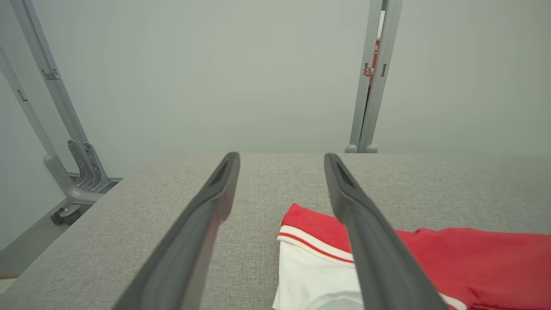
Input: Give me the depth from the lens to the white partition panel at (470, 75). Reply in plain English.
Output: It's 58.5 centimetres away.
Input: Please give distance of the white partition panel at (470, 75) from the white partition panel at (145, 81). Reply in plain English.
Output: I'd say 97.9 centimetres.
